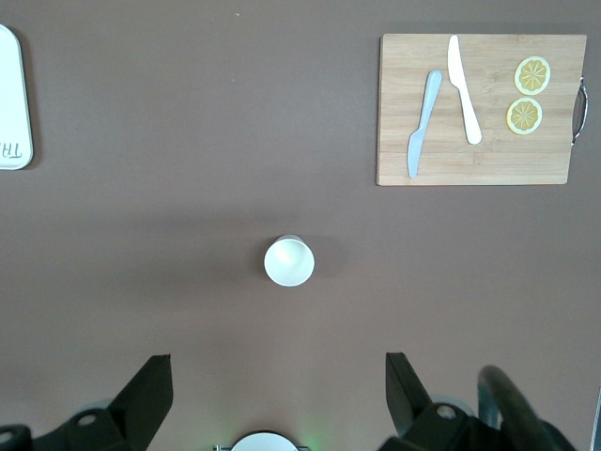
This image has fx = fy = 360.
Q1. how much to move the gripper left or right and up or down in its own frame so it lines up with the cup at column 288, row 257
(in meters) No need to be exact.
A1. left by 0.01 and down by 0.04

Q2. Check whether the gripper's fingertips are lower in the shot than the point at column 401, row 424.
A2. no

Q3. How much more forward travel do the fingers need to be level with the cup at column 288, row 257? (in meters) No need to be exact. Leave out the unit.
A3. 0.41

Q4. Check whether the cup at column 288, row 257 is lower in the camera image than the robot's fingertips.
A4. no

